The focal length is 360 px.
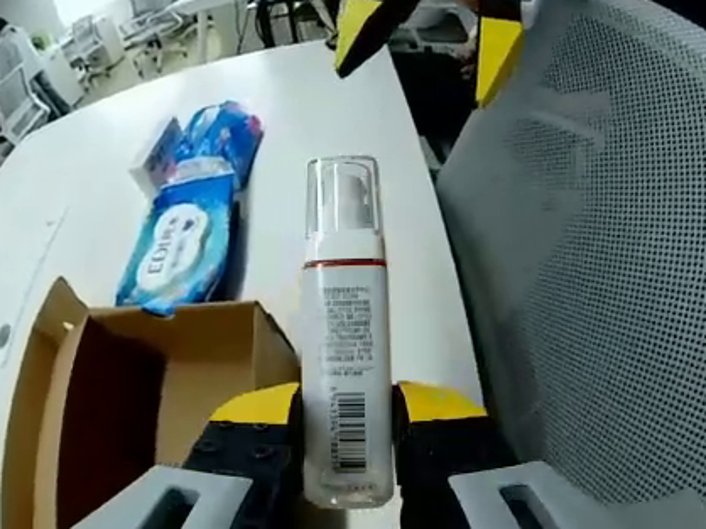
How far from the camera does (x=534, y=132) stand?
23.5 centimetres

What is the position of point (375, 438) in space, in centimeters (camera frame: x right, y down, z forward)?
(0.7, 5.0, 9.5)

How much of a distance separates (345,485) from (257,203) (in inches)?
13.71

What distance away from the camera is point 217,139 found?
0.389m

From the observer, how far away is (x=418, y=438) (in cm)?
7.9

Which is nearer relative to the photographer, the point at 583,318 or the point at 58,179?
the point at 583,318

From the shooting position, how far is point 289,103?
20.37 inches

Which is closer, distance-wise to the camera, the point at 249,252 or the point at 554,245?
the point at 554,245

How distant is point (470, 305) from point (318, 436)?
10.60 inches

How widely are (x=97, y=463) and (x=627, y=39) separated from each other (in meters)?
0.468

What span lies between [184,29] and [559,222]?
14.285 ft

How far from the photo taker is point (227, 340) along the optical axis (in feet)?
0.838

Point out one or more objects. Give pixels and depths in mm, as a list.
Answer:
- white table [49,223]: 438 mm
- pump bottle [345,335]: 105 mm
- shoe box [120,418]: 227 mm

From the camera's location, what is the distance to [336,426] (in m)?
0.096

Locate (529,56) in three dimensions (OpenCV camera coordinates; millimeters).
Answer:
(143, -162, 225)

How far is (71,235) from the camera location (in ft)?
1.348

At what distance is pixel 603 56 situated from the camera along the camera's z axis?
16.0 centimetres

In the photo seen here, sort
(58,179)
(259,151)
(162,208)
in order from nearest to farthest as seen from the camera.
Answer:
(162,208)
(259,151)
(58,179)
